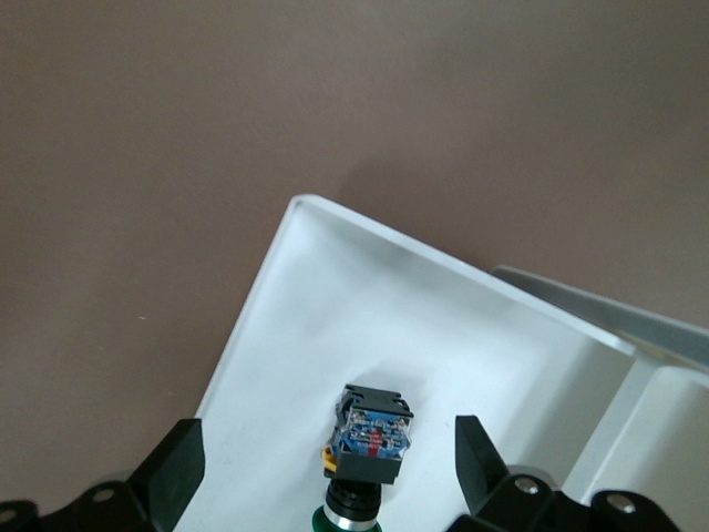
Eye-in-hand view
Please tell me the depth of point (x=663, y=96) as seen from the camera. Roughly 32.1 centimeters.
The green-capped button at (x=370, y=441) is less than 45 centimeters from camera, true? Answer yes or no. Yes.
Give me the range from the camera to the drawer tray at (x=332, y=299). Roughly 23.5 centimeters.
What distance separates point (x=268, y=405) from the camera? Roughly 23.8 centimeters.
Can you tell me whether point (x=329, y=499) or point (x=582, y=261) is closer to the camera? Point (x=329, y=499).
